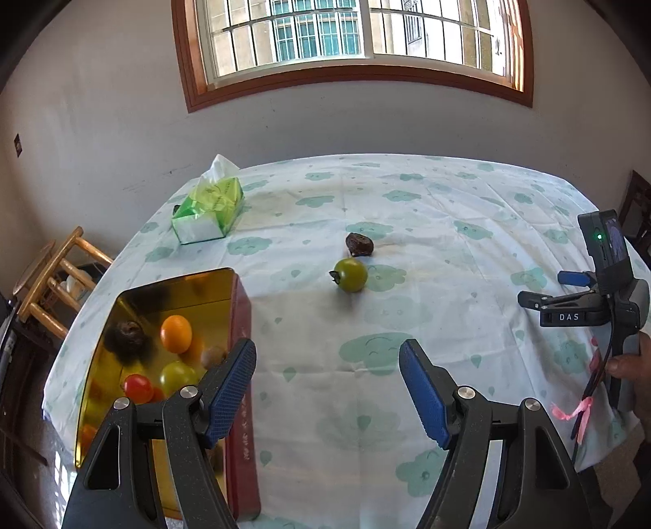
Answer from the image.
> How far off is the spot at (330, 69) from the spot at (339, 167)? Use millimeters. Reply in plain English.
About 522 millimetres, straight-line.
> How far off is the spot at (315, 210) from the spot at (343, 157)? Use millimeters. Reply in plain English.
About 287 millimetres, straight-line.
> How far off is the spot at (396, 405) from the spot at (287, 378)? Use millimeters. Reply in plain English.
About 96 millimetres, straight-line.
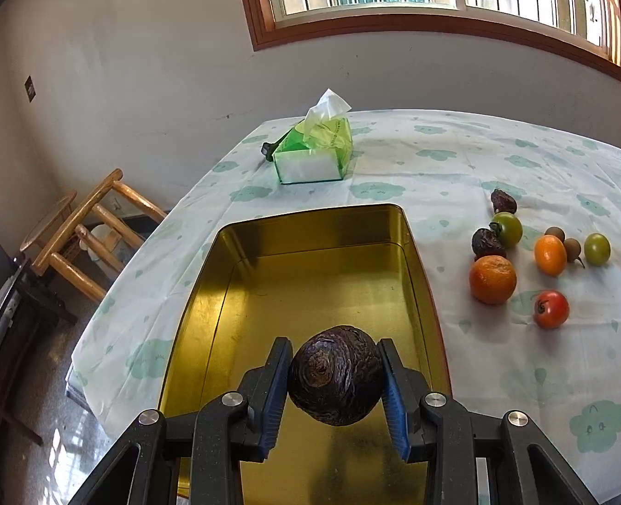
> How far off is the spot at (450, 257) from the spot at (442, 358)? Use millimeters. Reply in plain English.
About 141 millimetres, straight-line.
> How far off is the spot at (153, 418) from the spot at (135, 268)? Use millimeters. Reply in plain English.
About 345 millimetres, straight-line.
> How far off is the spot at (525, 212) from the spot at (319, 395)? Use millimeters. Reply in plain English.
About 334 millimetres, straight-line.
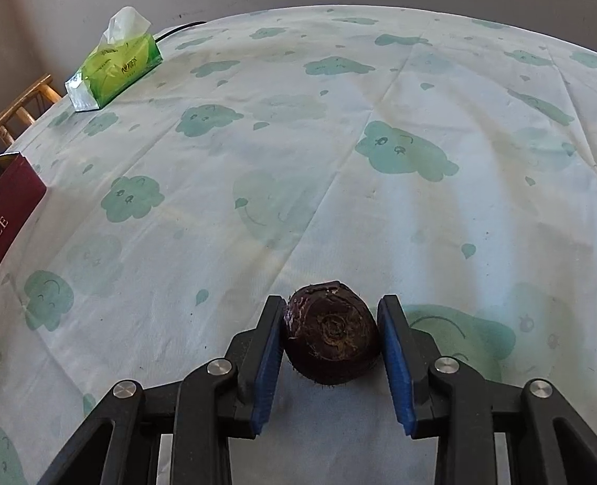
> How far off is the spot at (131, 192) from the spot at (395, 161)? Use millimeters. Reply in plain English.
About 181 millimetres, straight-line.
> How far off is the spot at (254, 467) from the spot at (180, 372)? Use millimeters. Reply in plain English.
About 51 millimetres, straight-line.
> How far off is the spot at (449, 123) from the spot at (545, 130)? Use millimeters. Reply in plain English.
About 74 millimetres, straight-line.
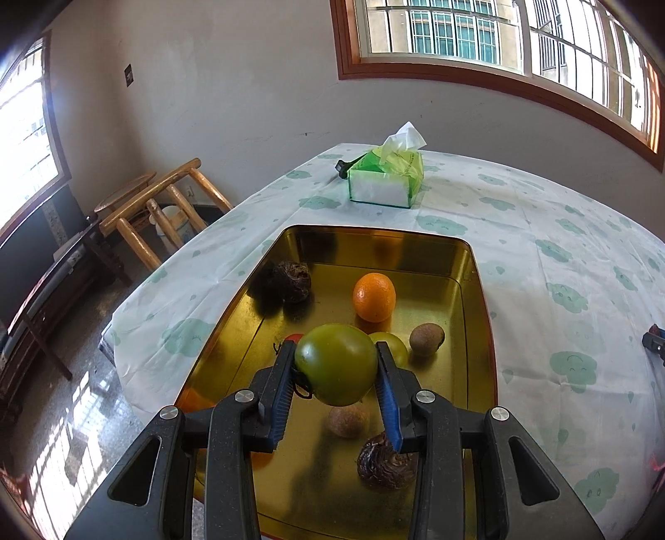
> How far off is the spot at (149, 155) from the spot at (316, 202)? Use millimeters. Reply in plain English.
About 2202 millimetres, straight-line.
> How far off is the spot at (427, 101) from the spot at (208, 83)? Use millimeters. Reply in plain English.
About 1170 millimetres, straight-line.
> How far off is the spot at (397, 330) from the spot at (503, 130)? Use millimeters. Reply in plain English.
About 938 millimetres, straight-line.
